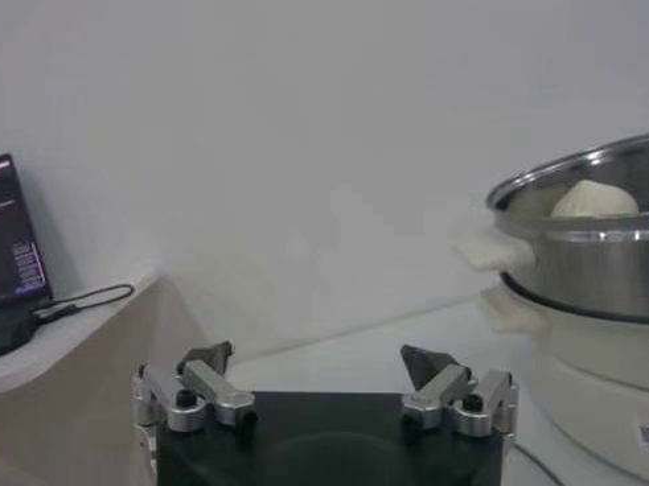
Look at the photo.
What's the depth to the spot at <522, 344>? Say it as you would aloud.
fifty-six centimetres
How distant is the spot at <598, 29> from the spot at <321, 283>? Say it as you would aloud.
fifty-four centimetres
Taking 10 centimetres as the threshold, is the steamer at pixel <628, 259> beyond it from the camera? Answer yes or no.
yes
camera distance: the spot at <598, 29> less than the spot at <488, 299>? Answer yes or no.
no
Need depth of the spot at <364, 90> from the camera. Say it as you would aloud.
sixty-six centimetres
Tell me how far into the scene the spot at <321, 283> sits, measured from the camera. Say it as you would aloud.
seventy-three centimetres
